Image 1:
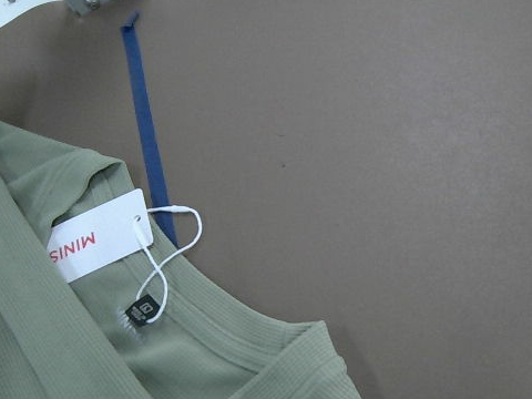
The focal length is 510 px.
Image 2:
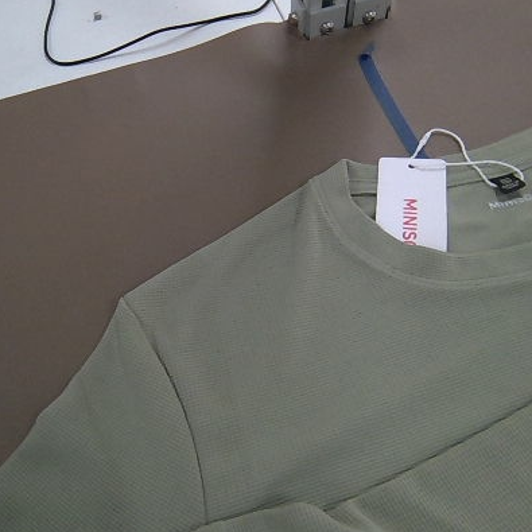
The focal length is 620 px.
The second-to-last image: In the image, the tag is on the left.
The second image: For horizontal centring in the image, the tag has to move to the left.
